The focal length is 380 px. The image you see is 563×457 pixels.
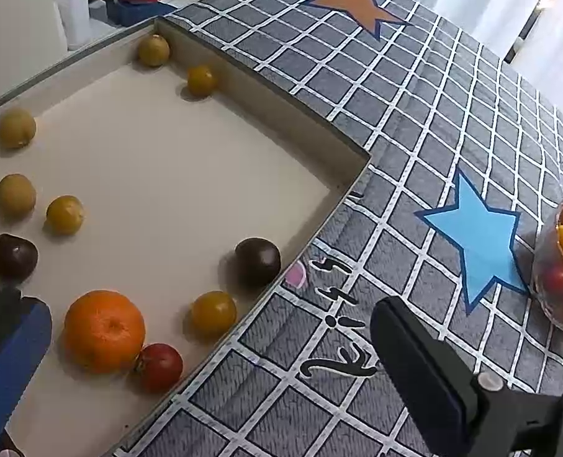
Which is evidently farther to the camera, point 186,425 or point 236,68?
point 236,68

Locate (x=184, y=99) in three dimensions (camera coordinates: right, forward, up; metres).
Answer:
(-0.073, 0.272, 0.098)

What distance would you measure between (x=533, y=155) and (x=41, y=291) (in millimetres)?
496

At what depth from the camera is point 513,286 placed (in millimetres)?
277

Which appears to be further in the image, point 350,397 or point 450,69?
point 450,69

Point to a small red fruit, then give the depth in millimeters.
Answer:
(159,365), 164 millimeters

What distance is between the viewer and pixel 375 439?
0.20m

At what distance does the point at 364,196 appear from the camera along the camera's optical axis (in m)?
0.28

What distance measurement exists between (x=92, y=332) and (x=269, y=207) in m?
0.14

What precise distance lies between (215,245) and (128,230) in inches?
2.08

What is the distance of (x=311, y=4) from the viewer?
1.327 ft

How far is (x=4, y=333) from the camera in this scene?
68 millimetres

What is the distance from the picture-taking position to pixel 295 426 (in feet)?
0.62

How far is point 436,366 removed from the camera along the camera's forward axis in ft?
0.26

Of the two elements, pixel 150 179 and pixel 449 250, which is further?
pixel 449 250

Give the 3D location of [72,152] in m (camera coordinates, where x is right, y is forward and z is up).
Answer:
(-0.138, 0.223, 0.050)

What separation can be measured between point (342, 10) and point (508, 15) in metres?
1.22

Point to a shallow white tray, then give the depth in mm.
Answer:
(157,152), 243 mm

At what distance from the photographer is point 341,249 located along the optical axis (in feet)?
0.81
